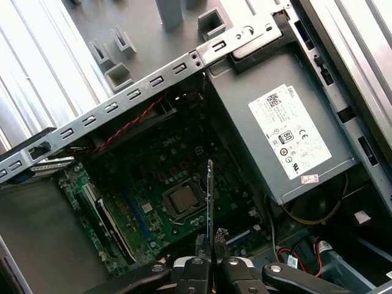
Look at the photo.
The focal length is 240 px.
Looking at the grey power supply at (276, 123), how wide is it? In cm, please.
8.2 cm.
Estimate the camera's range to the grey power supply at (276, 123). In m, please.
0.214 m.
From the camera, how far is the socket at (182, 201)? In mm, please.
355 mm.
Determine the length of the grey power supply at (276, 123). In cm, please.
11.9 cm.
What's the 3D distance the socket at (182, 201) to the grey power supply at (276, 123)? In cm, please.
19.4 cm.
